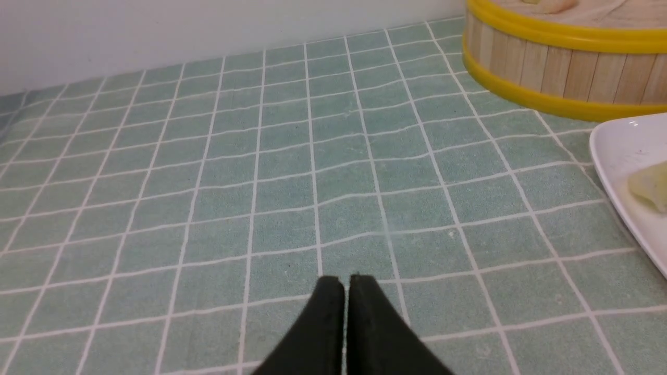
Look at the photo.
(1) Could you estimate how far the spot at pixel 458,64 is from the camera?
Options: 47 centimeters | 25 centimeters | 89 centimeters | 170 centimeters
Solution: 47 centimeters
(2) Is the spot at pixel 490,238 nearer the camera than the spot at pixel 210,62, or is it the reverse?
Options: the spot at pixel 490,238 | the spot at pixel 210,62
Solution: the spot at pixel 490,238
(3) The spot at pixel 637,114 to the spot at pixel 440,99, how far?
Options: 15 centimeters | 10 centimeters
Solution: 15 centimeters
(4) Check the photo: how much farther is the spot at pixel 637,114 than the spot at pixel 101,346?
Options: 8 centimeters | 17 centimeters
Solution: 8 centimeters
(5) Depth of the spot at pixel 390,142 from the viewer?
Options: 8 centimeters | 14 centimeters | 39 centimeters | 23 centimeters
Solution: 39 centimeters
